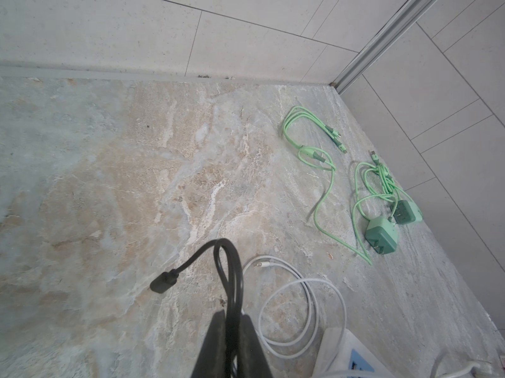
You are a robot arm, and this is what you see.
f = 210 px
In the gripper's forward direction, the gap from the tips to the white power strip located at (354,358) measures 0.061 m.
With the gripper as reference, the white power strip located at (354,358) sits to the right.
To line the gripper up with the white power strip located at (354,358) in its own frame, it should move 0.131 m to the right and 0.143 m down.
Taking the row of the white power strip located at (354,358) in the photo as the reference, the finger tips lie above it.
